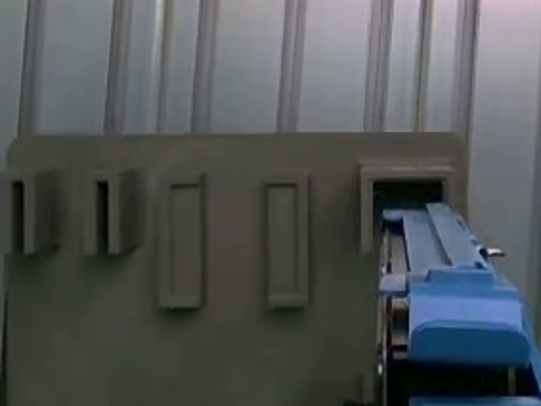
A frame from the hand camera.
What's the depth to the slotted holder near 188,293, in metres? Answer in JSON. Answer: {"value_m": 0.35}
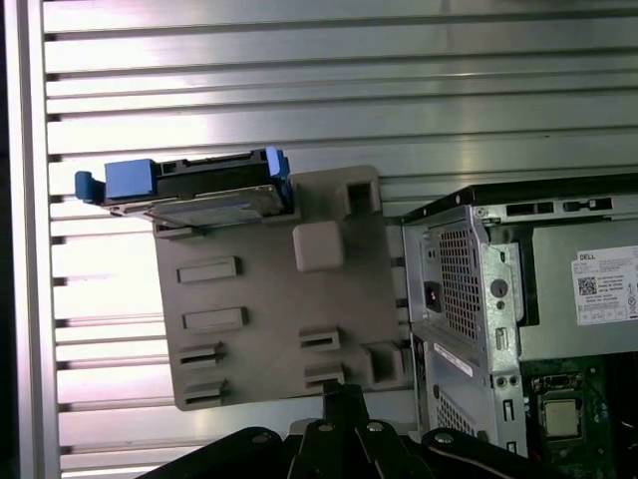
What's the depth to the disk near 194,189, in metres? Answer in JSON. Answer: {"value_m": 0.23}
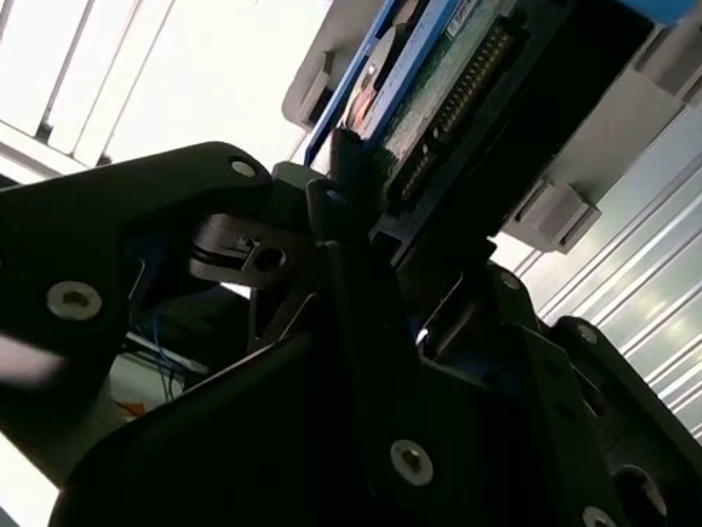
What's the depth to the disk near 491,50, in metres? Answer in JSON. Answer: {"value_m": 0.11}
